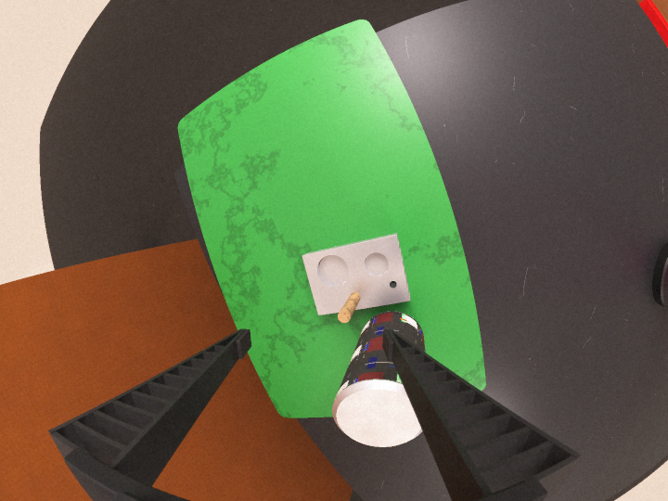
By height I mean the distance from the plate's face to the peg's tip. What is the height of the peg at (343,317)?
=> About 2 inches
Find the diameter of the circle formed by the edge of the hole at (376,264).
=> About 1 inch
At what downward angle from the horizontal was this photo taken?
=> About 72 deg
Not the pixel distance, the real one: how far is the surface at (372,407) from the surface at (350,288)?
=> About 5 inches
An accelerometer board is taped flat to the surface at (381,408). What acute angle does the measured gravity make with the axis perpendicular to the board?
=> About 0 deg
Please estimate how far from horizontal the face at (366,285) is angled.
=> About 0 deg
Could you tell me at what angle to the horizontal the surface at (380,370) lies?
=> About 90 deg
